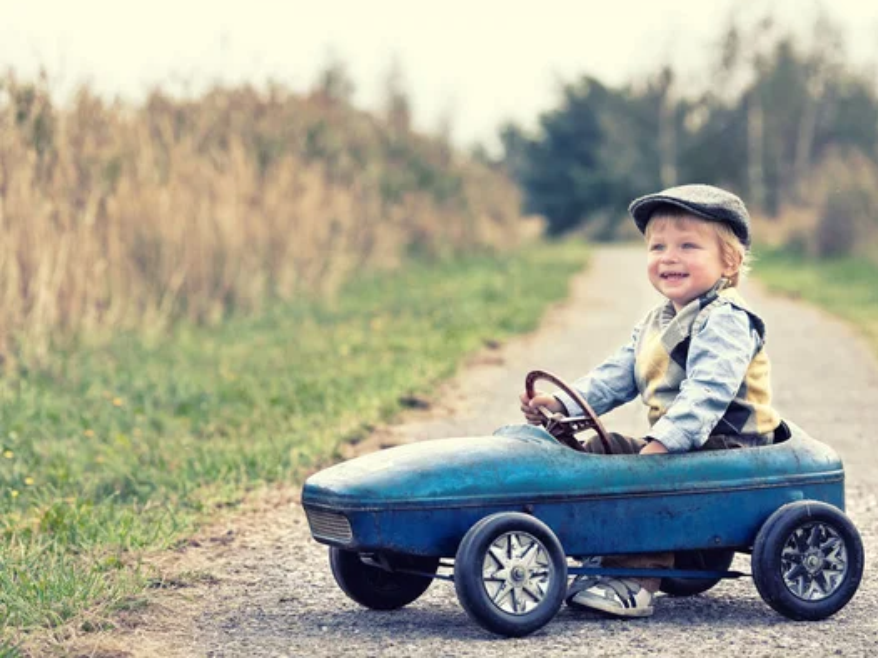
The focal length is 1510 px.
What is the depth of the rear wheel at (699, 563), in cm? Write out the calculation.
Endpoints: (661, 590), (733, 551)
Physical size ~ 26.7 cm
Size in the image = sqrt((733 - 661)**2 + (590 - 551)**2) = 82 px
Distance from the camera = focal length * physical size / size in the image = 1510 * 26.7 / 82 = 491.7 cm
